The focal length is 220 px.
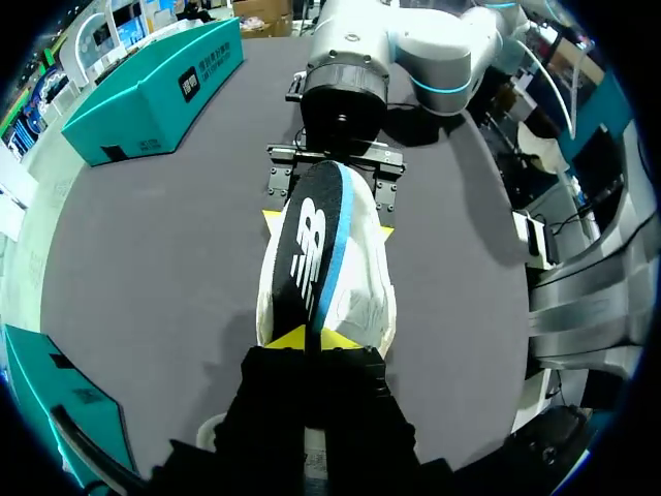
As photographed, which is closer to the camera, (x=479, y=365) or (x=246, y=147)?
(x=479, y=365)

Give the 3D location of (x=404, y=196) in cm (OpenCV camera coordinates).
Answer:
(10.9, -6.8, 27.5)

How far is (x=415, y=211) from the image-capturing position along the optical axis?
270mm

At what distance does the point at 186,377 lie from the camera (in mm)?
175

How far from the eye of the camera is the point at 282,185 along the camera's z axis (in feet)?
0.65

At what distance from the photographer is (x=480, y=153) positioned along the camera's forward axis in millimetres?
342

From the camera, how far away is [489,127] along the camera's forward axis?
170.9 cm

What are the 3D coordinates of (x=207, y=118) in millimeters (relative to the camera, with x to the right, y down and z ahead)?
(-209, -232, 302)

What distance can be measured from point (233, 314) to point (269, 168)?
186 mm

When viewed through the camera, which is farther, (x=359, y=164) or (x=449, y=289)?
(x=449, y=289)

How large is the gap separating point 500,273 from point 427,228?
0.15 m

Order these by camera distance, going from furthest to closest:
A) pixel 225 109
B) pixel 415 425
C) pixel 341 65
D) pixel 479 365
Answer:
pixel 225 109 → pixel 479 365 → pixel 415 425 → pixel 341 65

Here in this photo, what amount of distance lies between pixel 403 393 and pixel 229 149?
0.39 metres

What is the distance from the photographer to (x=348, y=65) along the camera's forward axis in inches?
4.53

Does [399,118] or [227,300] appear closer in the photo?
[227,300]

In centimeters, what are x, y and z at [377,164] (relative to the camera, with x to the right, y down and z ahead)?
(5.0, -7.7, 19.0)

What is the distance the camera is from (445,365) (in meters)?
0.20

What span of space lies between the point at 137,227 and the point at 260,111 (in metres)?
0.27

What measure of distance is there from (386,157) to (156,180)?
32.2 cm

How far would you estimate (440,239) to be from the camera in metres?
0.26

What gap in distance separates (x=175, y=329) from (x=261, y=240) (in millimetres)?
147

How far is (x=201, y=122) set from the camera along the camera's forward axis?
0.30m

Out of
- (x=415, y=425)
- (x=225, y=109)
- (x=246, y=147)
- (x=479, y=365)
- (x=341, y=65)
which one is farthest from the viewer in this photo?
(x=225, y=109)
